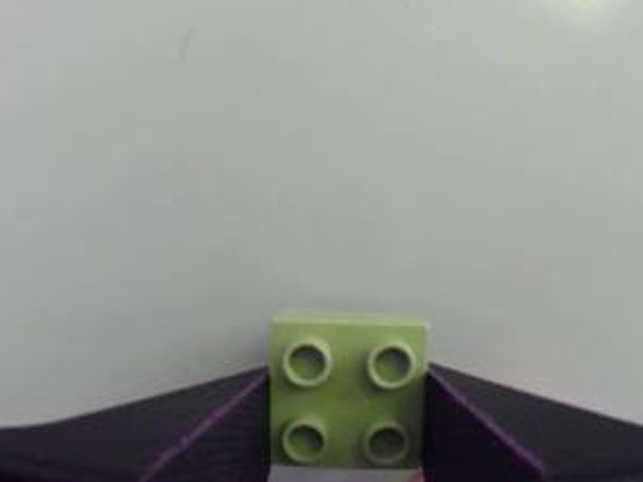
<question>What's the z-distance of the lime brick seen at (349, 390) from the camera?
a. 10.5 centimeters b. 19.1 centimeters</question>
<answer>a</answer>
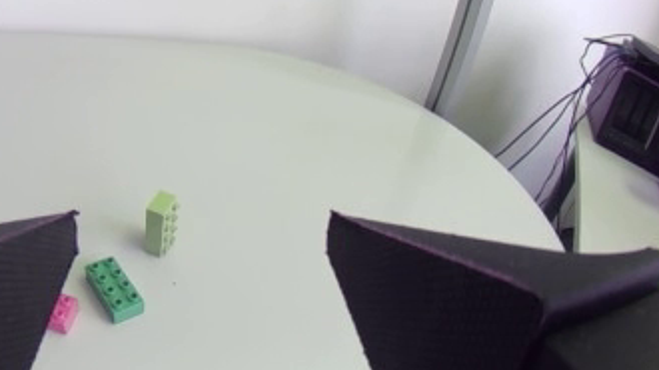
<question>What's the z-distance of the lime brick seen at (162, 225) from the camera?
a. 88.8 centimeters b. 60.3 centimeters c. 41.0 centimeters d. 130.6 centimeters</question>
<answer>c</answer>
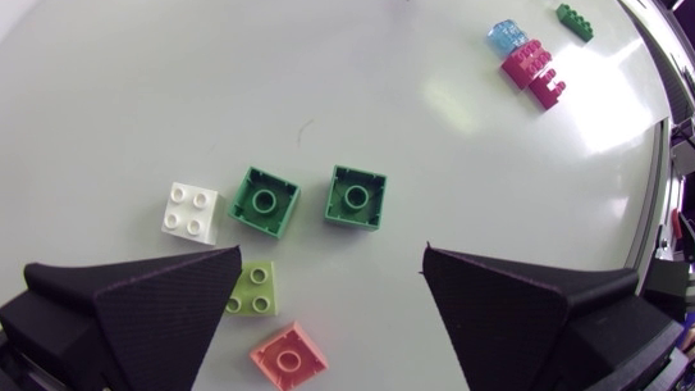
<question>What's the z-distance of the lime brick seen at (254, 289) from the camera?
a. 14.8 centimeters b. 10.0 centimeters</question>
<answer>a</answer>
